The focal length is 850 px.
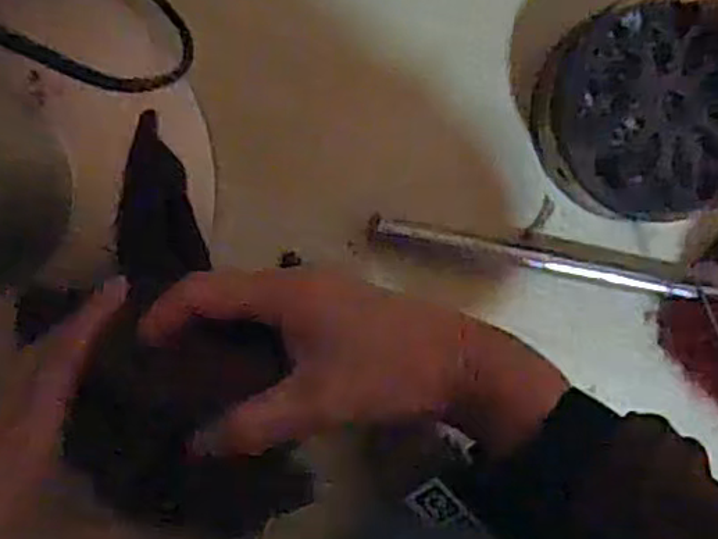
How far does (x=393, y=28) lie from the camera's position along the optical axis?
1.987ft

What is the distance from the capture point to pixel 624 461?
12.48 inches

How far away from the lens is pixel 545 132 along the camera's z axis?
1.928 ft

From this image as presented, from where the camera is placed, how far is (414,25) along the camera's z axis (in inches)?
23.76

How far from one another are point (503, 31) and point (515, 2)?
2.1 centimetres

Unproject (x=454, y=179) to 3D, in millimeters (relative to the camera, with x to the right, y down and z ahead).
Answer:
(68, -64, 606)

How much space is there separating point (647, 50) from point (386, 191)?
0.194 m

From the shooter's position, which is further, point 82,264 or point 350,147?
point 350,147

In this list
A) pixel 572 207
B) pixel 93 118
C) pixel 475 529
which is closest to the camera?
pixel 475 529

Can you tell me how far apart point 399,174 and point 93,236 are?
21.5 cm

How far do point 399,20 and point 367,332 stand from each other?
339 mm

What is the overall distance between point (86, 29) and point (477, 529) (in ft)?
1.305

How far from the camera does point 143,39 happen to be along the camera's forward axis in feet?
1.813

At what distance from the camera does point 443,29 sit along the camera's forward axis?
599 millimetres

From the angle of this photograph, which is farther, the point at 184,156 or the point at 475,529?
the point at 184,156

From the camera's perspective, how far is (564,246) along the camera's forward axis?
0.599 m

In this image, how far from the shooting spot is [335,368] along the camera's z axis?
327mm

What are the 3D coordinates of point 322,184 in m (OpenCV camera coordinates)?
(-0.026, -0.062, 0.617)

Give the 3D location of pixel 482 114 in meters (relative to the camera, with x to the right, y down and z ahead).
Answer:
(0.086, -0.108, 0.599)

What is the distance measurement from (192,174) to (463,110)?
19.4 centimetres

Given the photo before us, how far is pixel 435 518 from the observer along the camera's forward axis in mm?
319

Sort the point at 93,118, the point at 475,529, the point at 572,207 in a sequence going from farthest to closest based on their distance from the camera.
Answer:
the point at 572,207
the point at 93,118
the point at 475,529

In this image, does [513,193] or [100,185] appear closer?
[100,185]
